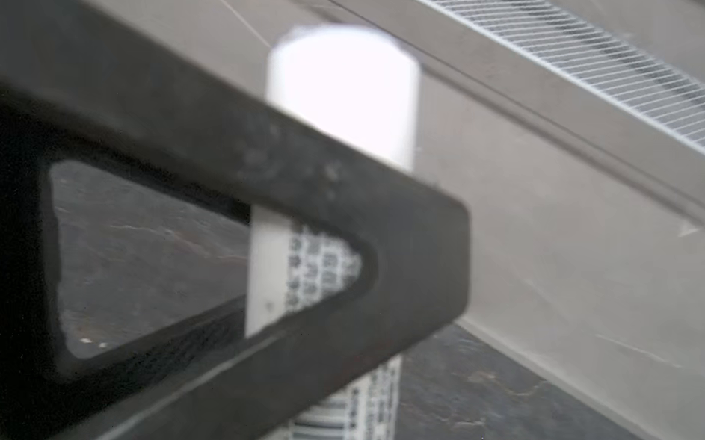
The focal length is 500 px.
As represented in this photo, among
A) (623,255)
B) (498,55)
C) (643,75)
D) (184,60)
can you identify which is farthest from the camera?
(623,255)

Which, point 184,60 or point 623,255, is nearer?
point 184,60

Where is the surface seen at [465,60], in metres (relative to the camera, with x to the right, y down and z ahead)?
(0.102, -0.136, 0.507)

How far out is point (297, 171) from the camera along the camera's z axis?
0.189 feet

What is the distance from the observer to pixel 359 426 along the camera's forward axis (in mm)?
69

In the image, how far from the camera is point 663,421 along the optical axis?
590 millimetres

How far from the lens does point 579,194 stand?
0.520m

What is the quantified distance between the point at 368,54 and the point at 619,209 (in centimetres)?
50.8

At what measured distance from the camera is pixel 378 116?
74 mm

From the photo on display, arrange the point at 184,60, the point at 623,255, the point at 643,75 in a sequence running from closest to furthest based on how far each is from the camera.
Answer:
the point at 184,60 → the point at 643,75 → the point at 623,255

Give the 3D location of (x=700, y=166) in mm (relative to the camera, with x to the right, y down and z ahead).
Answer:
(301, -40, 478)

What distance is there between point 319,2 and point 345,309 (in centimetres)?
51.7

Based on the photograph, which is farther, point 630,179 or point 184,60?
point 630,179

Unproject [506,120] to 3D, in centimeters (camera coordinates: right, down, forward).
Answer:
(14.5, -8.5, 51.7)

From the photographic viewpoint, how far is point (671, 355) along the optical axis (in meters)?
0.556

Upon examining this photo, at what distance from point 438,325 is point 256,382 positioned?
26mm

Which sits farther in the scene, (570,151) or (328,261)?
(570,151)

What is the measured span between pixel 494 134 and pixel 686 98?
0.155 meters

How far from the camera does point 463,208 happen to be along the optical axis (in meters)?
0.069

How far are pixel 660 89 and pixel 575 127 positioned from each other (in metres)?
0.090

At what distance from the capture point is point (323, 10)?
53.3 centimetres

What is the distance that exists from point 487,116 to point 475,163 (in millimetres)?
47

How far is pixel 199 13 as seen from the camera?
22.93 inches
